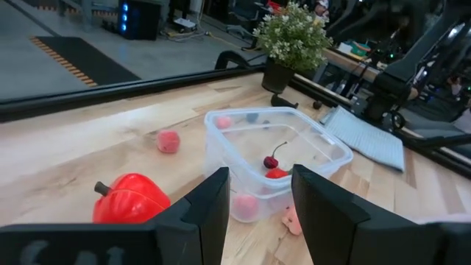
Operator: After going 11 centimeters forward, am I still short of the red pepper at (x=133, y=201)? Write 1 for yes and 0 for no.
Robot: 0
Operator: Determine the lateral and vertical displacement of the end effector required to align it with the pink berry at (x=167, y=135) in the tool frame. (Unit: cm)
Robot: Left: 10.4 centimeters, then down: 5.3 centimeters
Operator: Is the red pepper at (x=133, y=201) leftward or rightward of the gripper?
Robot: Left
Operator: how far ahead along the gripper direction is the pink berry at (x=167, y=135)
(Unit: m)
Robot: About 0.197 meters
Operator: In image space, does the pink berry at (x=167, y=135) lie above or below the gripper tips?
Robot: Above
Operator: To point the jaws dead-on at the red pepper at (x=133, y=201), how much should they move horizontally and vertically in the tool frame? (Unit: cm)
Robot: Left: 9.4 centimeters, then down: 5.9 centimeters
